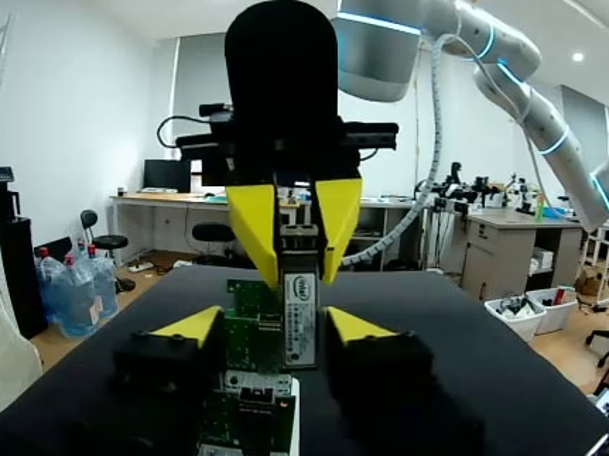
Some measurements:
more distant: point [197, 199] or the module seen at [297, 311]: point [197, 199]
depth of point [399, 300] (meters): 0.58
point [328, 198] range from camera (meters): 0.15
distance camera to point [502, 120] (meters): 2.75
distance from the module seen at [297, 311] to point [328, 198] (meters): 0.06
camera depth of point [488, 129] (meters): 2.79
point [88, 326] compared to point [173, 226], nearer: point [88, 326]
